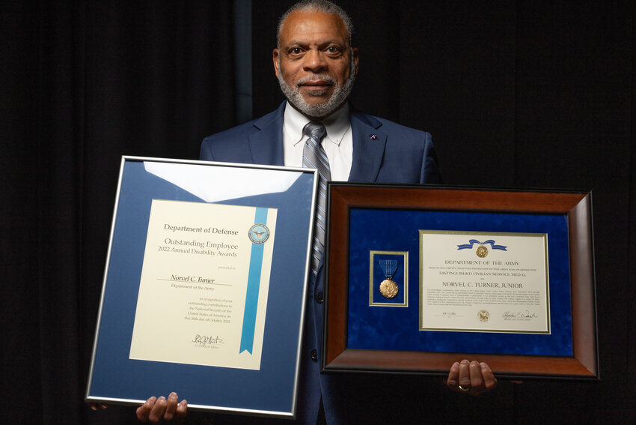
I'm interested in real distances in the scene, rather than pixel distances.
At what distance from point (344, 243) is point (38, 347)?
1308mm

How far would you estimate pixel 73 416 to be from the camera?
1836mm

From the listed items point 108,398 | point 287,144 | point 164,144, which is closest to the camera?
point 108,398

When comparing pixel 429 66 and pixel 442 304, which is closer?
pixel 442 304

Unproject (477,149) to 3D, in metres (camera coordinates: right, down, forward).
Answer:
(0.64, -0.25, 2.00)

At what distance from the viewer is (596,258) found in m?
2.01

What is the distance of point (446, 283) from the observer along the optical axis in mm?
1174

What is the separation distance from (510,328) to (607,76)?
4.51 feet

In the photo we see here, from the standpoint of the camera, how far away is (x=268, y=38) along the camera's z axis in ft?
6.77

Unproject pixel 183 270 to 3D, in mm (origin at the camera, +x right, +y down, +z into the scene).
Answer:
(-319, 137, 1183)

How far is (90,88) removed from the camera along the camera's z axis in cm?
189

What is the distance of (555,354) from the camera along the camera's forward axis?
116cm

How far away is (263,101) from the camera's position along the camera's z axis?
2.08 metres

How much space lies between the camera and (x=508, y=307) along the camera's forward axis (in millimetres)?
1165

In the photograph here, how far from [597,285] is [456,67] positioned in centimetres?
104

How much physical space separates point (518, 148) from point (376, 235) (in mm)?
1119

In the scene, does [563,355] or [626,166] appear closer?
[563,355]

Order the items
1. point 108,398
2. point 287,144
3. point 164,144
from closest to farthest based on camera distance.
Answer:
point 108,398 → point 287,144 → point 164,144

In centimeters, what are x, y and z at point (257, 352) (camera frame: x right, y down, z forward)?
(-14, 32, 115)

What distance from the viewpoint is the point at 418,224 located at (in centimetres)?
119

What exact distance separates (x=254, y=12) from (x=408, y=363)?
1565 millimetres

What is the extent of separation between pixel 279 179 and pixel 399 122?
36.2 inches

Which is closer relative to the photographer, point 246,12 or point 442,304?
point 442,304
